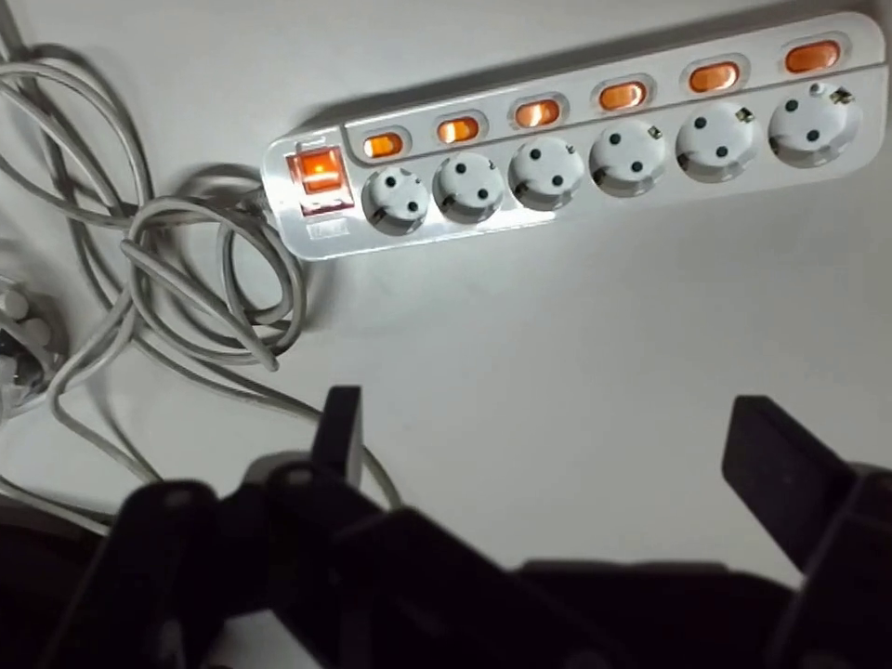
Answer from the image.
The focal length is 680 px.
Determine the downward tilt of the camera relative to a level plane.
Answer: Around 62 deg.
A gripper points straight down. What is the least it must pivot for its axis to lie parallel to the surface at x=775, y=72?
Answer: Around 81 deg.
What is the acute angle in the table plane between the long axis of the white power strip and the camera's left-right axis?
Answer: Around 12 deg.
